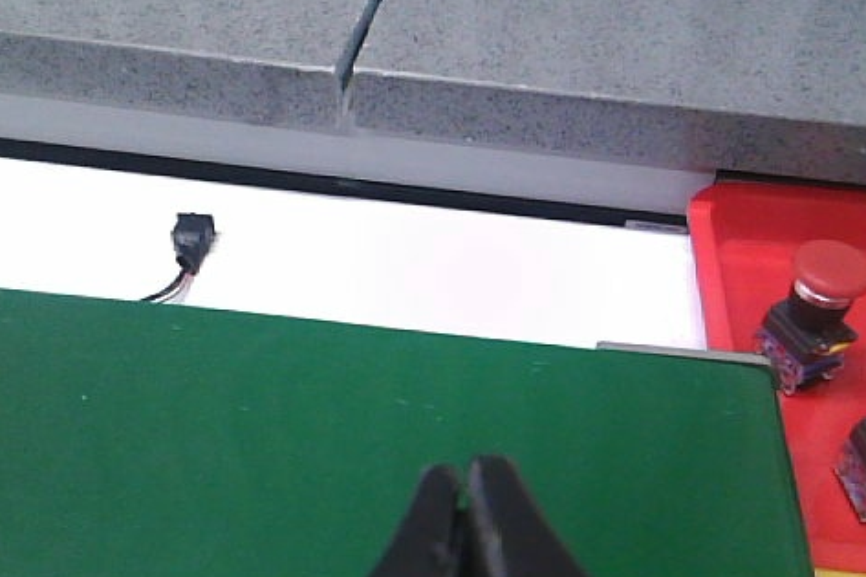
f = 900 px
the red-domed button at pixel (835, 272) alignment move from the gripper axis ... 17.2 cm right, then 7.2 cm down.
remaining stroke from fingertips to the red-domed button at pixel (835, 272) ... 30.4 cm.
